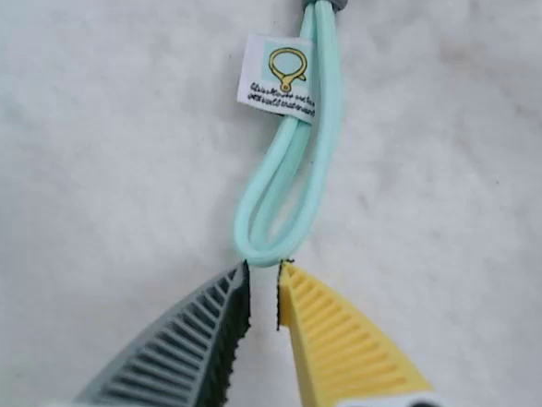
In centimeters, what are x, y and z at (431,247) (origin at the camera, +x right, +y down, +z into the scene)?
(6.7, 1.9, 17.3)

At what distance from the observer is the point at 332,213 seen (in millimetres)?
182

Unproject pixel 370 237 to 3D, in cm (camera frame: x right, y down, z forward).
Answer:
(4.3, 1.5, 17.8)

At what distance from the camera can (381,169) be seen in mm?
182

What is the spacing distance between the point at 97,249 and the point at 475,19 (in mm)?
201

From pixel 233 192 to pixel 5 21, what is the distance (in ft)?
0.509

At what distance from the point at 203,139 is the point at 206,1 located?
70 millimetres

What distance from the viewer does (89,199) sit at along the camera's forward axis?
201 millimetres

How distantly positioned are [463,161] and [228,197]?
0.339ft

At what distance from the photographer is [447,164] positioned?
7.00 inches

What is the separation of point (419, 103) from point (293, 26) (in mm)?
70

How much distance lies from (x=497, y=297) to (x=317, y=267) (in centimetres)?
7.3

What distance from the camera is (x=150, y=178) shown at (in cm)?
19.8

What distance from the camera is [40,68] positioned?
0.217m

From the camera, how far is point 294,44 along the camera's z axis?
6.76 inches

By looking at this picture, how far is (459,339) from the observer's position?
6.55 inches

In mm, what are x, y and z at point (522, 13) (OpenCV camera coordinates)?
(111, -84, 184)

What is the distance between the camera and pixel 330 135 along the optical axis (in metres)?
0.148
